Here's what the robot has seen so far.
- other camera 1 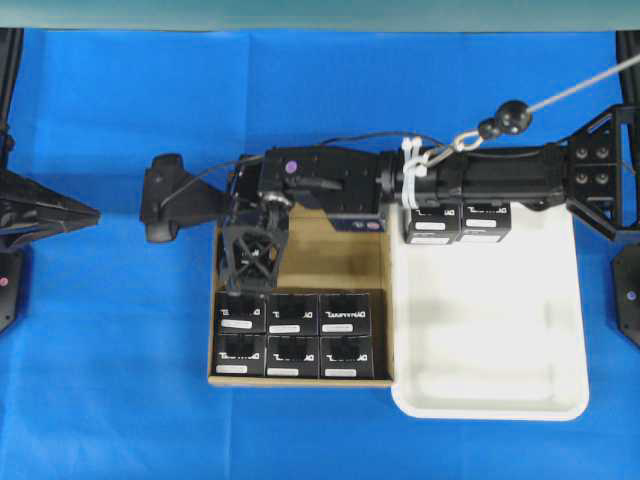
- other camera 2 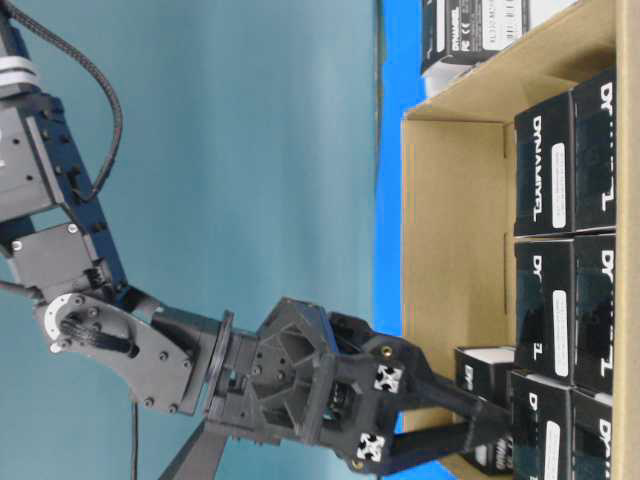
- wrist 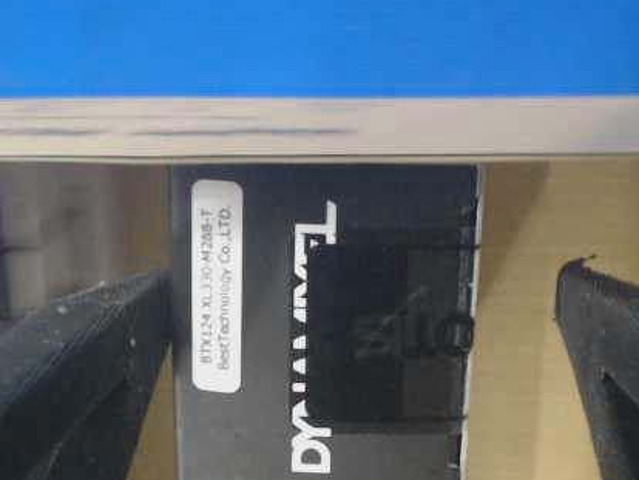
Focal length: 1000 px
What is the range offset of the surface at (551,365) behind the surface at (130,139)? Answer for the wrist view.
From the camera, the surface at (551,365) is more distant than the surface at (130,139) by 0.077 meters.
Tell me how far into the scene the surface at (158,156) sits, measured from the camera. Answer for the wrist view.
The surface at (158,156) is at a depth of 0.150 meters.
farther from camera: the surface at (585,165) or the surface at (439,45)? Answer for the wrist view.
Between the surface at (585,165) and the surface at (439,45), the more distant from the lens is the surface at (585,165).
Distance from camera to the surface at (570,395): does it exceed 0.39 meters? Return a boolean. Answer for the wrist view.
false
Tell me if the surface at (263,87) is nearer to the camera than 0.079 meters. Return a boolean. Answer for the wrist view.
false
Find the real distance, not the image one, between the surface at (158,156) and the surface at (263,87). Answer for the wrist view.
The 3D distance between the surface at (158,156) and the surface at (263,87) comes to 0.039 meters.
